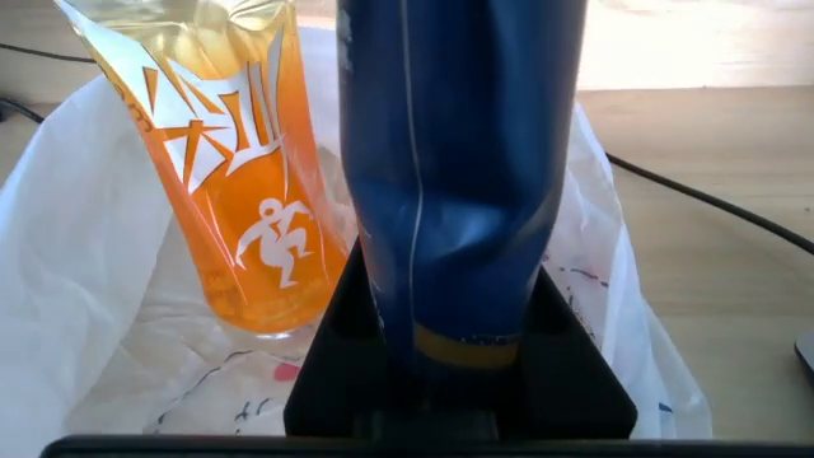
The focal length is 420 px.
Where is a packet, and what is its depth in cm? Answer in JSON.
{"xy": [196, 57], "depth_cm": 11.8}
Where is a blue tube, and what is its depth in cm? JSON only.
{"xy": [459, 65], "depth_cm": 4.5}
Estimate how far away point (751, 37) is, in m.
0.37
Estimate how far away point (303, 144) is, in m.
0.17
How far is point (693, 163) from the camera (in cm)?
30.6
